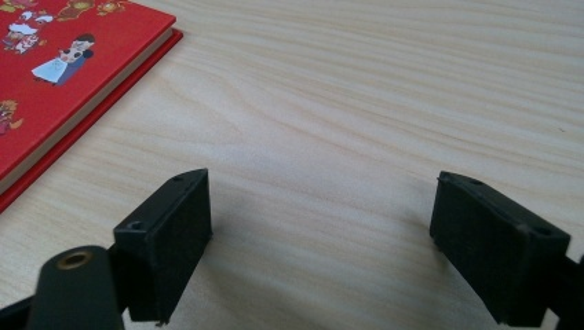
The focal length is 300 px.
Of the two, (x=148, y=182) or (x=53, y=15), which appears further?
(x=53, y=15)

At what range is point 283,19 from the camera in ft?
0.524

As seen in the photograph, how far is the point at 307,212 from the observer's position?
0.106m

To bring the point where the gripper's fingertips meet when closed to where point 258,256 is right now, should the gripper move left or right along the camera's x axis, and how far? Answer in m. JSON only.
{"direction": "left", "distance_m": 0.020}

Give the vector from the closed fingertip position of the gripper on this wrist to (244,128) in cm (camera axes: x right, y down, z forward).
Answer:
(-2.8, -2.2, 1.2)

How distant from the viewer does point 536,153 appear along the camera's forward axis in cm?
11.8

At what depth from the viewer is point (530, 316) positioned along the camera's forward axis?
0.200ft

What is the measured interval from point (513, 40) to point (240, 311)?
0.587 feet

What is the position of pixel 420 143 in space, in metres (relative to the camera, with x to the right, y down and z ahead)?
(0.052, -0.009, 0.121)

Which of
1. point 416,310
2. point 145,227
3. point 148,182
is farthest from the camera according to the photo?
point 148,182

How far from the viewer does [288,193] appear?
109mm

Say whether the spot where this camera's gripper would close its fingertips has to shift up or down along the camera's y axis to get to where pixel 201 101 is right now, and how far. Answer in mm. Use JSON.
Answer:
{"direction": "up", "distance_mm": 35}

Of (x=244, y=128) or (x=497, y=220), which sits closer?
(x=497, y=220)

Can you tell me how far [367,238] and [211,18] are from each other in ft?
0.453

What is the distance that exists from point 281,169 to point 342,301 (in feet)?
0.165

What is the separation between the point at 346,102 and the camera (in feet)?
0.430

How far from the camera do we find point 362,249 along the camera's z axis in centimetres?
9.9

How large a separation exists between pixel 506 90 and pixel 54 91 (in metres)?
0.193

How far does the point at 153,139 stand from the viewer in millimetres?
122

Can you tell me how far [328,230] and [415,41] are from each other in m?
0.110

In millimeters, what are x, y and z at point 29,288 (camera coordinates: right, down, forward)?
(-81, 38, 92)

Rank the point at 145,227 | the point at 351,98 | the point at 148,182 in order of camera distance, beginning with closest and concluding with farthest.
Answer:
the point at 145,227 < the point at 148,182 < the point at 351,98

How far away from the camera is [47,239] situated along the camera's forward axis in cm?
10.1

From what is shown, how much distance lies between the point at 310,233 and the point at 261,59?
0.088 m

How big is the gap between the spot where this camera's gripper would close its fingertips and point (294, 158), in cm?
1.3

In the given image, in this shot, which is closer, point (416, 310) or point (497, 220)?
point (497, 220)

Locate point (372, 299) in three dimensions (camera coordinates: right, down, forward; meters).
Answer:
(0.025, 0.041, 0.092)
